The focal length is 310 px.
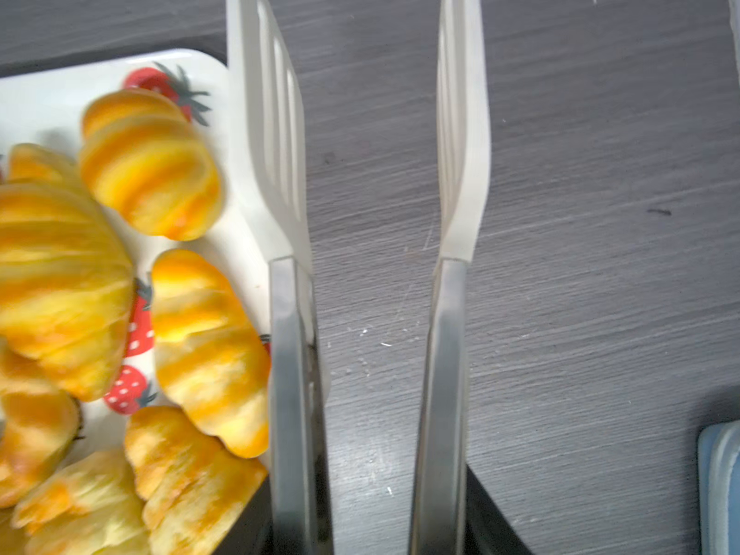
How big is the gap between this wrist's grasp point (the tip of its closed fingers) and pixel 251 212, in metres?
0.074

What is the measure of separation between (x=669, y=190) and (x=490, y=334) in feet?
0.528

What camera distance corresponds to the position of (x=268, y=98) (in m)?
0.080

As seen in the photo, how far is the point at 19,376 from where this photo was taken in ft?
0.623

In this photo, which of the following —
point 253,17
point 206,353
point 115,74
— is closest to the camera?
point 253,17

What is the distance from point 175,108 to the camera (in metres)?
0.193

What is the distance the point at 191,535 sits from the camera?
0.549 feet

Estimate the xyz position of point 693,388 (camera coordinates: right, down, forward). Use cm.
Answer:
(23.3, 7.5, 22.2)

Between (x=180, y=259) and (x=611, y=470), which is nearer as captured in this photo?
(x=180, y=259)

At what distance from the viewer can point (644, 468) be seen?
22.2 centimetres

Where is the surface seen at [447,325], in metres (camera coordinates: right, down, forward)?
(0.015, 0.009, 0.060)

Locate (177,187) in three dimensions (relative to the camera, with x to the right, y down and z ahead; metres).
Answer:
(-0.111, -0.048, 0.180)

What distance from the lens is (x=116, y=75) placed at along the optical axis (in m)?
0.204

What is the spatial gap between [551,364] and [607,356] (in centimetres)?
4.1

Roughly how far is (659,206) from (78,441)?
1.429 feet

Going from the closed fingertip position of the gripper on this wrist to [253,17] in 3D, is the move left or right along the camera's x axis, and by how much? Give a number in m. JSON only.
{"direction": "left", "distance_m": 0.029}

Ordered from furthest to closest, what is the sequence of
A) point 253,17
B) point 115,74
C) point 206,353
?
1. point 115,74
2. point 206,353
3. point 253,17

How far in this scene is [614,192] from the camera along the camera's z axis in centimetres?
22.1

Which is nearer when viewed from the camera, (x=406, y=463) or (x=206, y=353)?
(x=206, y=353)

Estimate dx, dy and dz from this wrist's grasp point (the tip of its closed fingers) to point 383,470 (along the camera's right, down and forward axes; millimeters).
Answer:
(10, 77, 126)

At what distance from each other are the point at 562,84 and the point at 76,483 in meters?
0.386

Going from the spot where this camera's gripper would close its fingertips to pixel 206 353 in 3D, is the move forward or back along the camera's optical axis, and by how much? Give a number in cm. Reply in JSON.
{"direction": "forward", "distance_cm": 8.4}

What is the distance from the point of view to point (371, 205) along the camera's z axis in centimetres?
21.8

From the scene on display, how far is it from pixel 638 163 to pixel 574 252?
0.246 feet

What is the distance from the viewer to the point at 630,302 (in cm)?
22.1

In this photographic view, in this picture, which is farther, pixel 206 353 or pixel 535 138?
pixel 535 138

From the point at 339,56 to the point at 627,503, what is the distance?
36.1cm
